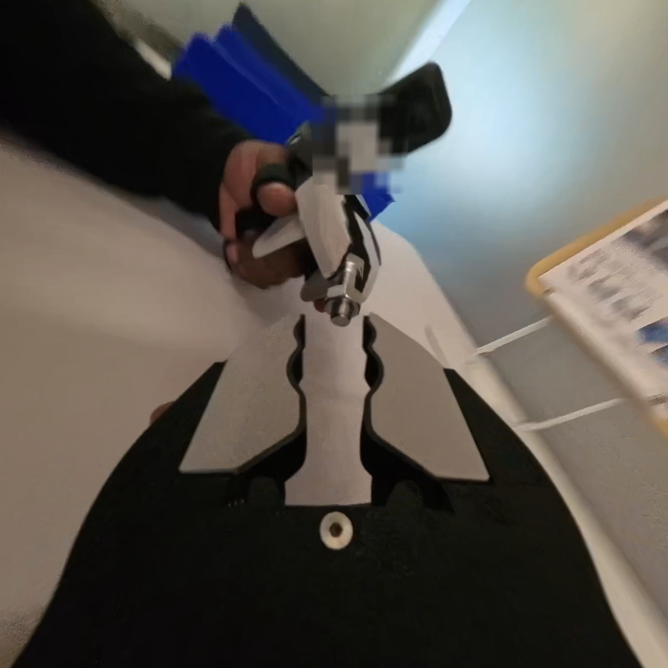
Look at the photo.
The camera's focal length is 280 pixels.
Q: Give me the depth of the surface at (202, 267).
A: 23.4 cm
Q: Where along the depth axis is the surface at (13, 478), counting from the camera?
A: 10.7 cm
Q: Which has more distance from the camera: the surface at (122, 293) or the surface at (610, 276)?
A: the surface at (610, 276)
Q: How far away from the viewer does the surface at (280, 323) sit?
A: 11.2 cm
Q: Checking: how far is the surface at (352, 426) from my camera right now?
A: 22.9 cm
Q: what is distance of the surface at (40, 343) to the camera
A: 13.7 cm
